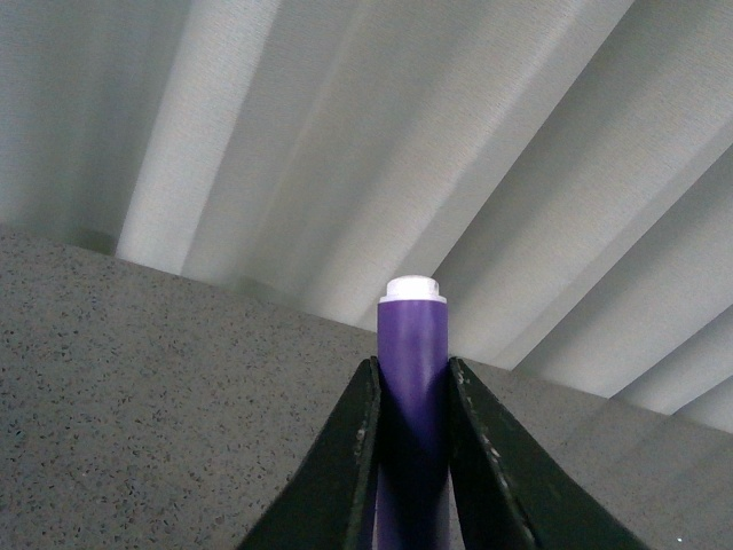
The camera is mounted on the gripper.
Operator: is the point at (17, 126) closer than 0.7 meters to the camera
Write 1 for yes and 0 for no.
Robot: 1
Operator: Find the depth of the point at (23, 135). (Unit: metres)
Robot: 0.284
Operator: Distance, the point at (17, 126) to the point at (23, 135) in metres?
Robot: 0.007
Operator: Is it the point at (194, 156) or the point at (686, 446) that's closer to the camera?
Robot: point at (194, 156)
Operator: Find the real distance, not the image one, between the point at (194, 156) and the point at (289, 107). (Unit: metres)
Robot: 0.069
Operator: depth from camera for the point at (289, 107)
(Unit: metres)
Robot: 0.295
